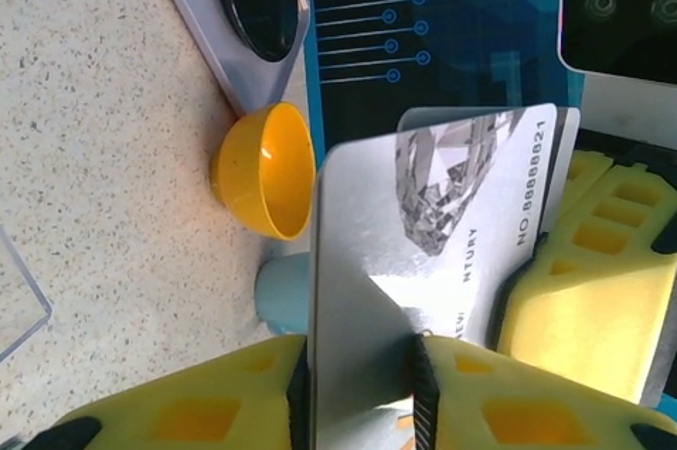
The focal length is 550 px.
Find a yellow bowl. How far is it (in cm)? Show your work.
Position in the image: (259, 179)
Endpoints: (254, 230), (271, 106)
Apparent span = sqrt((271 - 254)^2 + (230 - 106)^2) = 125 px
True span ≈ 9.5 cm
Distance from the camera = focal length * true span / apparent span = 550 * 9.5 / 125 = 41.8 cm
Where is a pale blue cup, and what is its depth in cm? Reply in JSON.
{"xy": [285, 278], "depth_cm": 49.6}
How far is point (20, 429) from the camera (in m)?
0.265
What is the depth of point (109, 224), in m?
0.331
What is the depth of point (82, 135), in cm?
31.3
